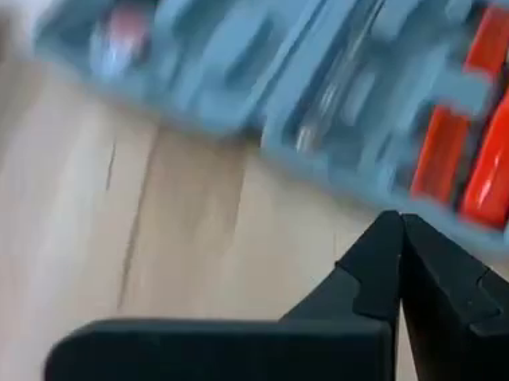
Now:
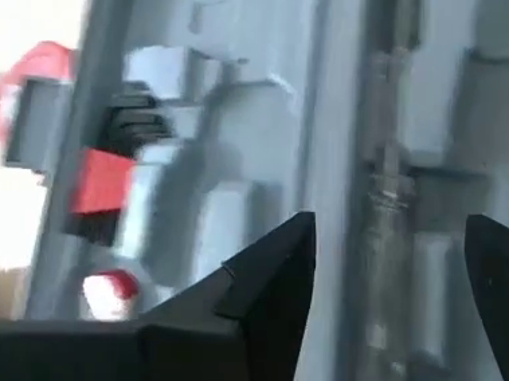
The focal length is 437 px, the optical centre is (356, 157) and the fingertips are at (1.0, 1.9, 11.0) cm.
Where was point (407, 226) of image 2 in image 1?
[355, 71]
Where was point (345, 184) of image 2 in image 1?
[333, 37]
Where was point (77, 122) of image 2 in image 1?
out of view
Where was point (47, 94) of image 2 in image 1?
out of view
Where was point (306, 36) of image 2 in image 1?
out of view
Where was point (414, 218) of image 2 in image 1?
[361, 69]
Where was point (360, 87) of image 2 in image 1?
out of view
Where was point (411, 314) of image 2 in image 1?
[345, 100]
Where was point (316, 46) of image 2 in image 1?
out of view
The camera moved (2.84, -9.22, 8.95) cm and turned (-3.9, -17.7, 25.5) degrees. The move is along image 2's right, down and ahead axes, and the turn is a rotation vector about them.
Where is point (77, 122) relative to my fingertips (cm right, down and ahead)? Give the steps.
Match in image 1: out of view, so can't triangulate
Depth ≈ 18.6 cm
Right of the camera ≈ -12.1 cm
Down from the camera ≈ -1.5 cm
From the fingertips = (right, down, depth) − fingertips = (-12.1, -1.5, 18.6) − (1.0, 1.9, 11.0) = (-13.1, -3.4, 7.6) cm
Is that point where the fingertips would close? no
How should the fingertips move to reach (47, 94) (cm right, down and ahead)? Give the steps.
Match in image 1: out of view, so can't triangulate
Depth ≈ 18.8 cm
Right of the camera ≈ -13.5 cm
Down from the camera ≈ -2.7 cm
From the fingertips = (right, down, depth) − fingertips = (-13.5, -2.7, 18.8) − (1.0, 1.9, 11.0) = (-14.5, -4.6, 7.8) cm
Is that point where the fingertips would close? no
